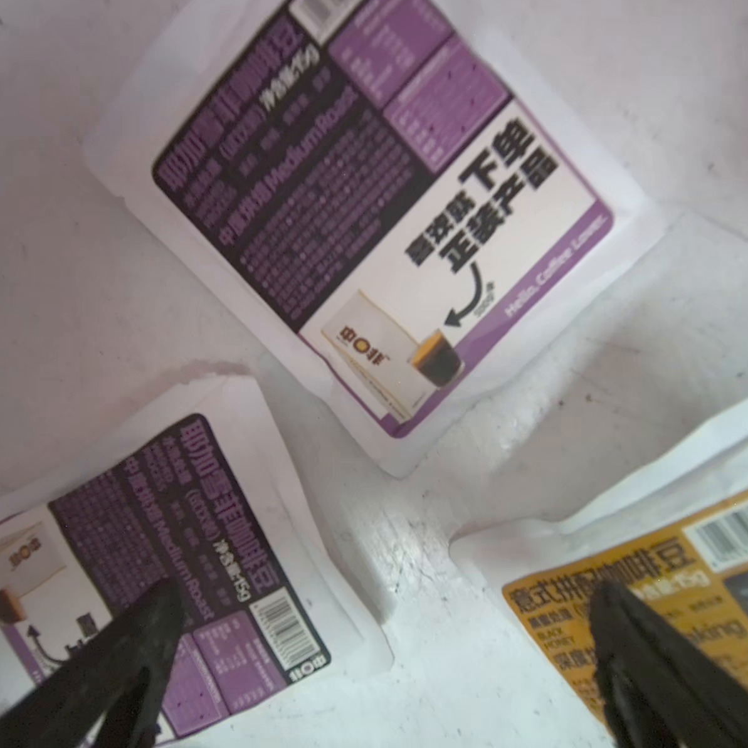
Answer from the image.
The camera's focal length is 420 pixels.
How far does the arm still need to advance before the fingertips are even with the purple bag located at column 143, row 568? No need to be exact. approximately 2cm
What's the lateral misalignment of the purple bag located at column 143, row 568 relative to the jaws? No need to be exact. 7cm left
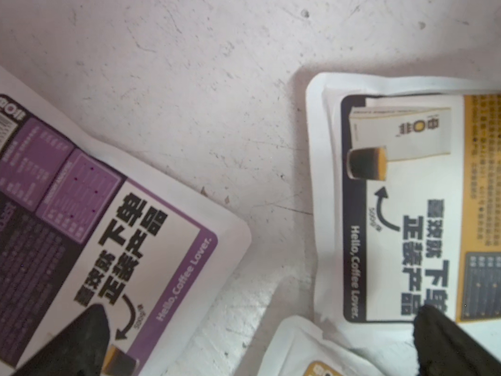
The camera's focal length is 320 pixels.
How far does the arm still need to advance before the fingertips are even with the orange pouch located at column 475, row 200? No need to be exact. approximately 3cm
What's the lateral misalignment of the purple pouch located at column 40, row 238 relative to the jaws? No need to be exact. 8cm left
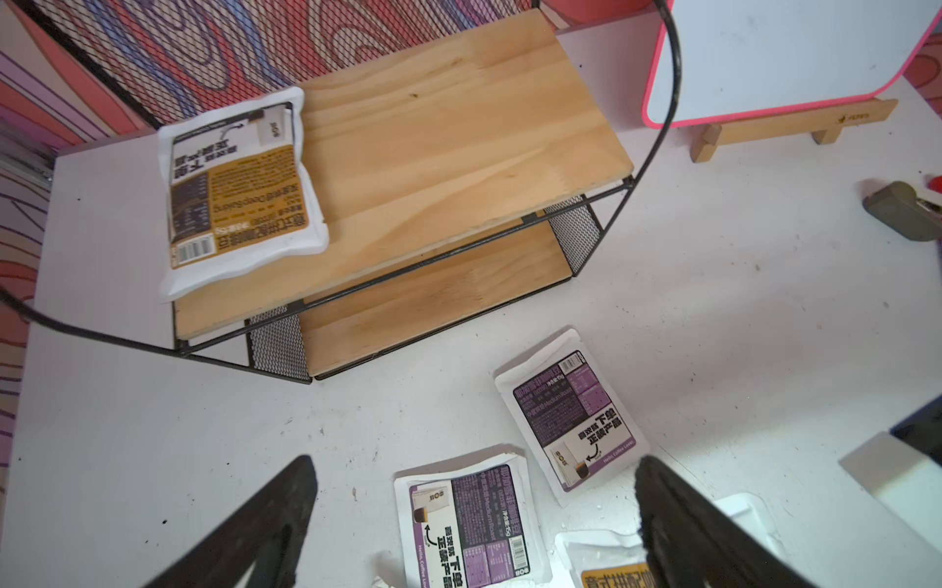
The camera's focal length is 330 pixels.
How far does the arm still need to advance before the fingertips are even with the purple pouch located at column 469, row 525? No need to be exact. approximately 11cm
